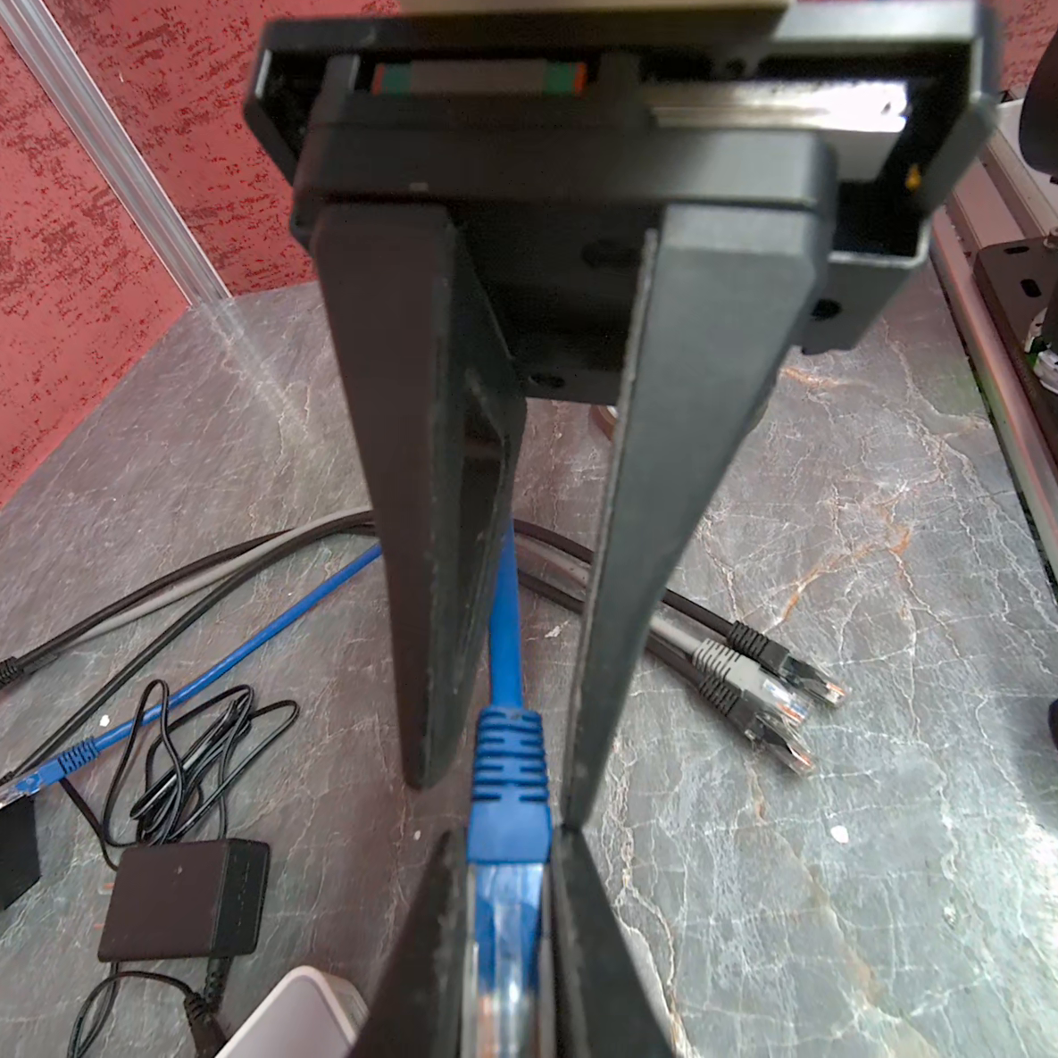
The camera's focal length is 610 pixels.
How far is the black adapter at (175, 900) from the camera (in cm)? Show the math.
True span ≈ 5.5 cm
Opposite edges: (109, 903), (264, 897)
Span in pixels = sqrt((264 - 109)^2 + (903 - 897)^2) = 155 px
Distance from the camera = focal length * true span / span in pixels = 610 * 5.5 / 155 = 21.6 cm
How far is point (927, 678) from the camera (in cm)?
21.5
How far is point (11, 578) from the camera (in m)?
0.445
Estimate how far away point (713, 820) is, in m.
0.206
